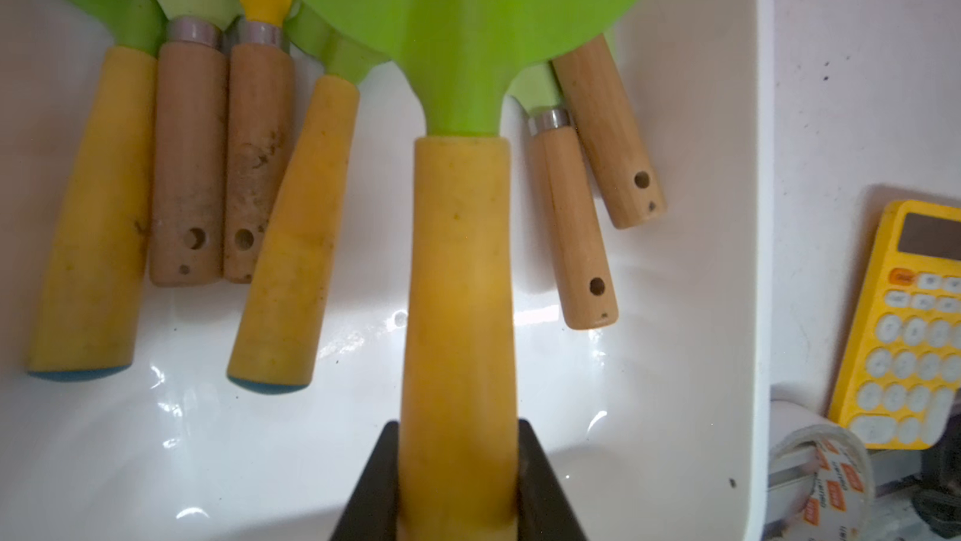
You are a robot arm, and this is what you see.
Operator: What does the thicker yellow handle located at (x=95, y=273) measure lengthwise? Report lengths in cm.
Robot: 9.9 cm
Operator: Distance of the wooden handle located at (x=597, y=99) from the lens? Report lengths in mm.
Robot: 160 mm
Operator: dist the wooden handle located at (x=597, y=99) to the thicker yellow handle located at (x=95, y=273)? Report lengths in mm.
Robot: 183 mm
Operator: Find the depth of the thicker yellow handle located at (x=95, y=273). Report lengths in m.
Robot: 0.122 m
